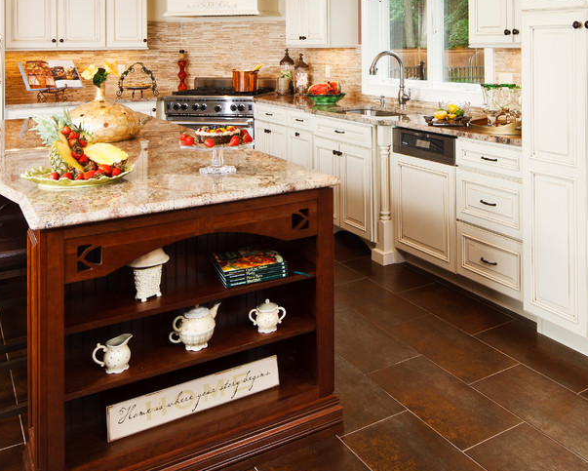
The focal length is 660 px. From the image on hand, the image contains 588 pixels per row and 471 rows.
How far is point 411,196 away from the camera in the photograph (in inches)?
165

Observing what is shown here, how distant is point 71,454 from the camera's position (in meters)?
2.21

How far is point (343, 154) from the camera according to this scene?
4776 mm

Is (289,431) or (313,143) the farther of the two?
(313,143)

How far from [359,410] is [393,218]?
2001 millimetres

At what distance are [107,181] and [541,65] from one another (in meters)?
1.96

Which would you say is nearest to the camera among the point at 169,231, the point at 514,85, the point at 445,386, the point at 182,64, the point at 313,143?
the point at 169,231

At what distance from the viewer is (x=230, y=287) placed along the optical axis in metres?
2.29

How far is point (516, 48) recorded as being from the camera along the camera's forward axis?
3.79 m

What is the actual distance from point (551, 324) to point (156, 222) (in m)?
2.07

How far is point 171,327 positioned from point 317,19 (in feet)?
12.6

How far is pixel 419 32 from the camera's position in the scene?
16.4 ft

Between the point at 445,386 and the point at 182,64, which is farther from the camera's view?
the point at 182,64

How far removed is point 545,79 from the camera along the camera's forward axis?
2.90m

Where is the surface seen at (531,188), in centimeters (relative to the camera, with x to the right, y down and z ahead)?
(115, -22, 307)

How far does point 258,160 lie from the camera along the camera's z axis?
9.23 feet

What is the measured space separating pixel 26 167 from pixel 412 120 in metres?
2.41

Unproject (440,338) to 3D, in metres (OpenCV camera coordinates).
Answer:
(0.74, 0.52, 3.28)

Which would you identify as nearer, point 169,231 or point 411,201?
point 169,231

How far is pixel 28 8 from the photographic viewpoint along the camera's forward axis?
5.95 m

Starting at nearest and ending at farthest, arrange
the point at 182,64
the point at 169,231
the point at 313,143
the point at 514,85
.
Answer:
the point at 169,231, the point at 514,85, the point at 313,143, the point at 182,64

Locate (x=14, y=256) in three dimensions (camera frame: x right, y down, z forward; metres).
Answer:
(-0.93, 0.07, 2.33)

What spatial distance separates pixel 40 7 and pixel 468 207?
440cm
